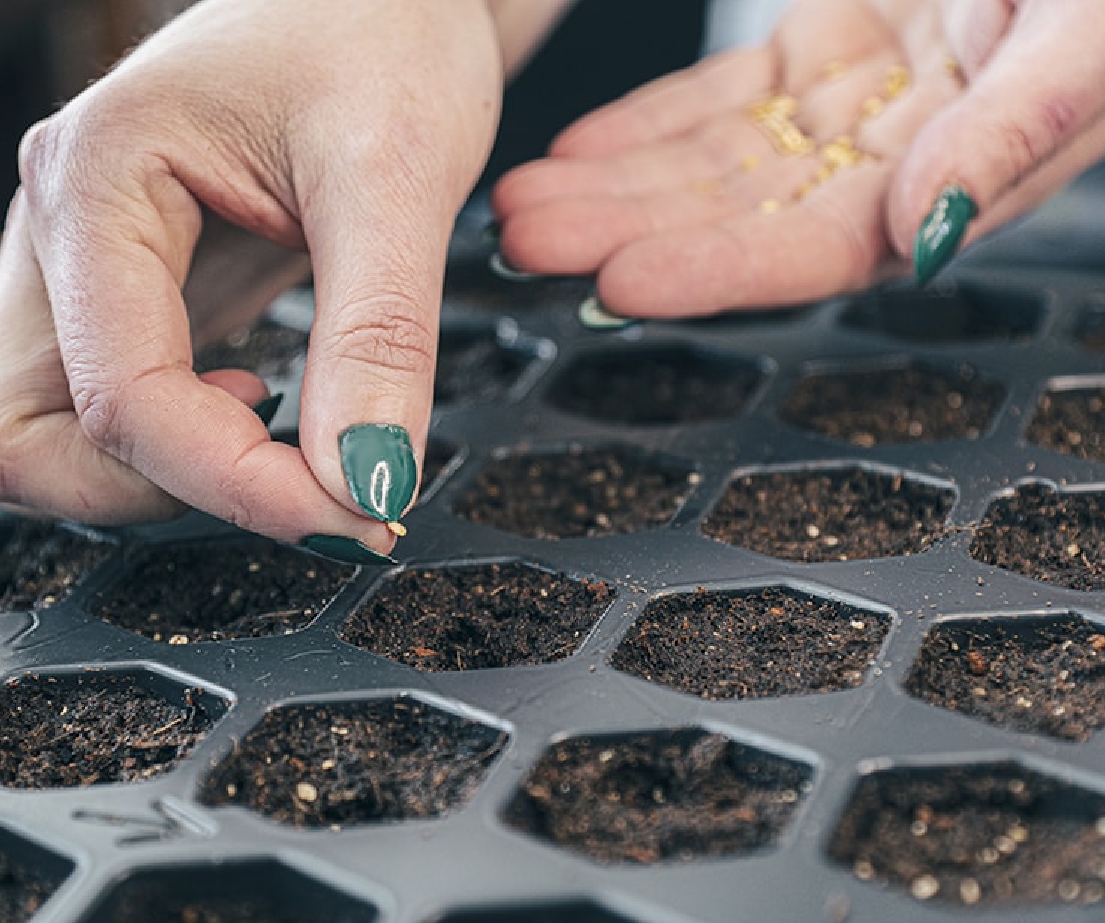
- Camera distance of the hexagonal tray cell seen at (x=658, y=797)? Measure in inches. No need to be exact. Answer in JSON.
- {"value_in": 12}
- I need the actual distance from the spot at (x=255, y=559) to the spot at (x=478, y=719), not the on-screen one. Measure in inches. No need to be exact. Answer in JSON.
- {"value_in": 3}
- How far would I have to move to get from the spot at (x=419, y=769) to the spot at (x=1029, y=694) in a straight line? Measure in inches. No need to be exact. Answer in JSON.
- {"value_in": 4}
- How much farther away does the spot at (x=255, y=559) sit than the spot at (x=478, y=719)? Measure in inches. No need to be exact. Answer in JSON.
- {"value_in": 2}
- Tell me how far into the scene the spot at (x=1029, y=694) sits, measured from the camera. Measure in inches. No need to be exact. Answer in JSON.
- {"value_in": 13}
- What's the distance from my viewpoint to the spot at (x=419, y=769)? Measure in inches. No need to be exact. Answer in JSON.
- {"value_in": 13}
